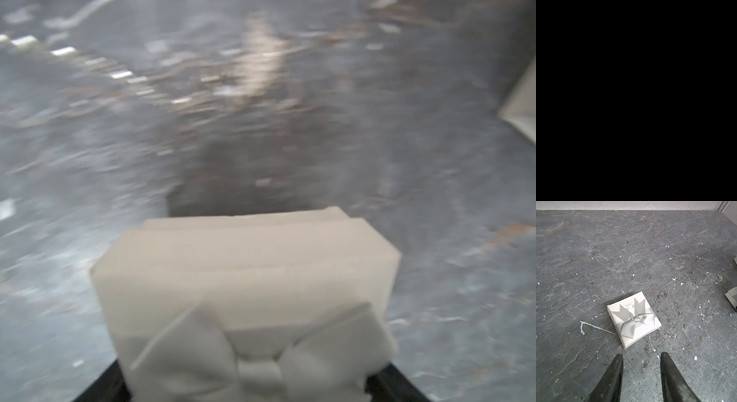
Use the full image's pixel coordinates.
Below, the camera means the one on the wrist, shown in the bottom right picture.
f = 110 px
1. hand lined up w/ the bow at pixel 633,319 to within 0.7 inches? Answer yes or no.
No.
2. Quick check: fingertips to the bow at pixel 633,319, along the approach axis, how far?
3.6 inches.
